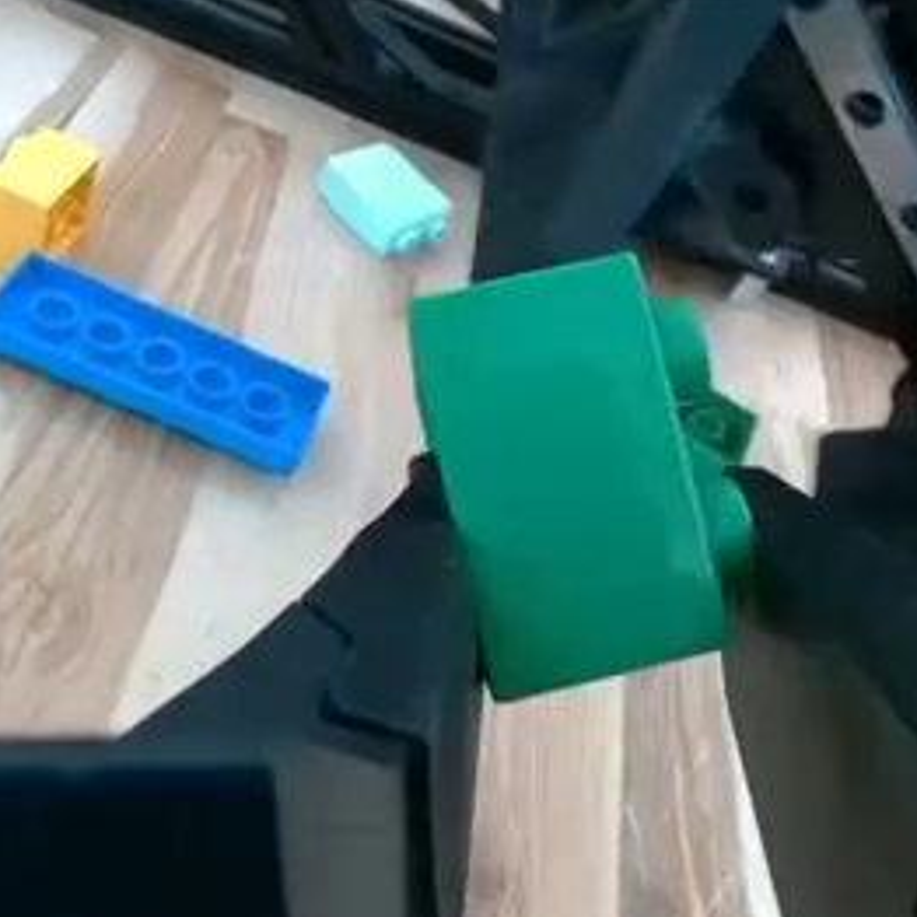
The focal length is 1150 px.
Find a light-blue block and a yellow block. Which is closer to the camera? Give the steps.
Light-blue block: pixel (376, 190), depth: about 41.5 cm
Yellow block: pixel (33, 187), depth: about 32.4 cm
Depths: 32.4 < 41.5
Answer: yellow block
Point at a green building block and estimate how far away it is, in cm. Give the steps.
Location: (603, 519)
Edges: (549, 270), (648, 664)
Span in pixels = sqrt((648 - 549)^2 + (664 - 270)^2) = 406 px
Actual span: about 3.1 cm
Depth = focal length * actual span / span in pixels = 1150 * 3.1 / 406 = 8.8 cm
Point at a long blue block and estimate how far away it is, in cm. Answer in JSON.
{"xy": [71, 327], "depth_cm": 31.9}
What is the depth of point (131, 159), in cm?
39.5
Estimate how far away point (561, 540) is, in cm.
8.7
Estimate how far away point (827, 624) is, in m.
0.075
